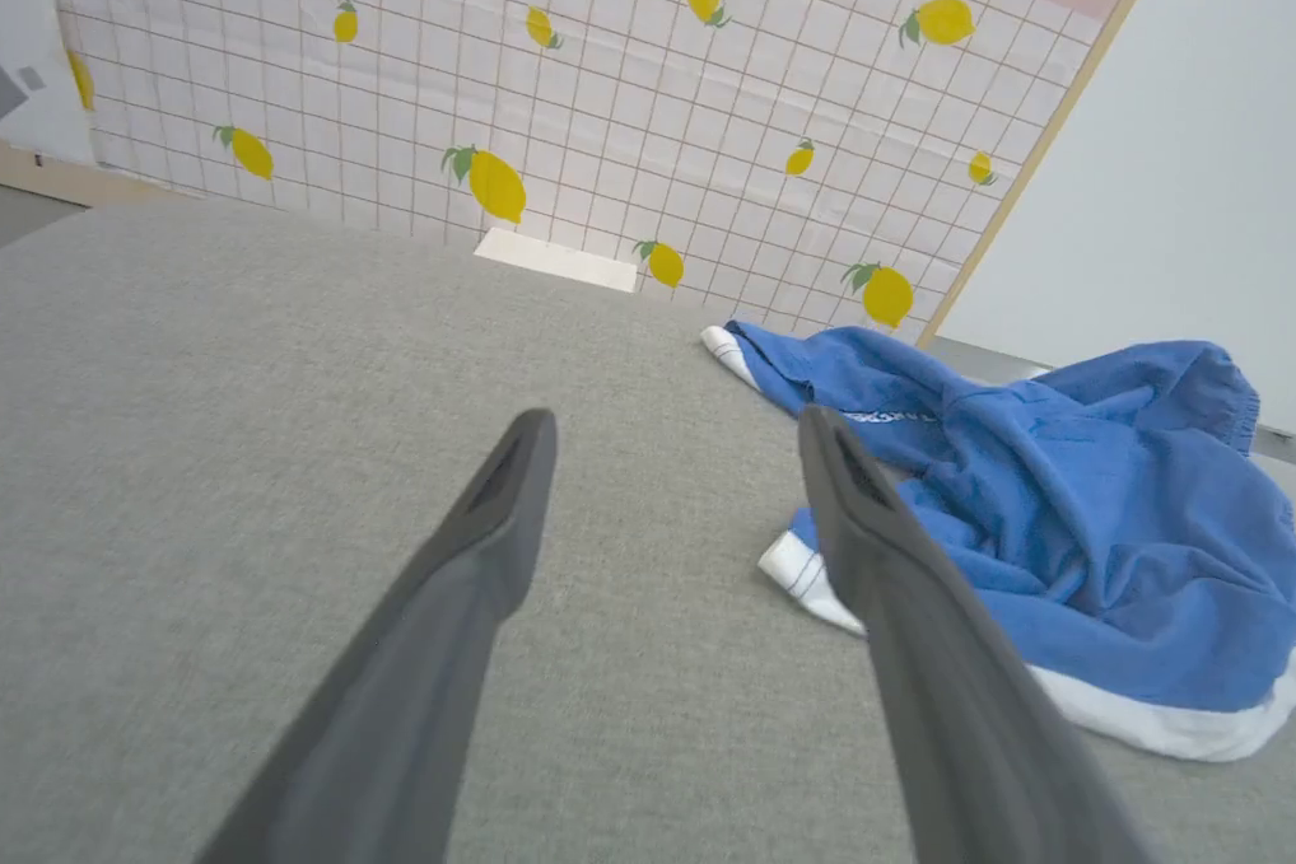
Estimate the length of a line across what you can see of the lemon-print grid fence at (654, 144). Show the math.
True size ≈ 128.5 cm
Opposite edges: (96, 144), (1034, 144)
Size in the image = 1034 - 96 = 938 px
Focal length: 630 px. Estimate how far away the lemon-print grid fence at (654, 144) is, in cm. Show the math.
Distance from the camera = focal length · true size / size in the image = 630 · 128.5 / 938 = 86.3 cm
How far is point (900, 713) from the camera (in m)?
0.076
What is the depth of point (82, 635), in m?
0.172
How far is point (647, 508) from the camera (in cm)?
25.6
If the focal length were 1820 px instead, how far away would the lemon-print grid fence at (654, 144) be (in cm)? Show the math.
Distance from the camera = focal length · true size / size in the image = 1820 · 128.5 / 938 = 249.3 cm
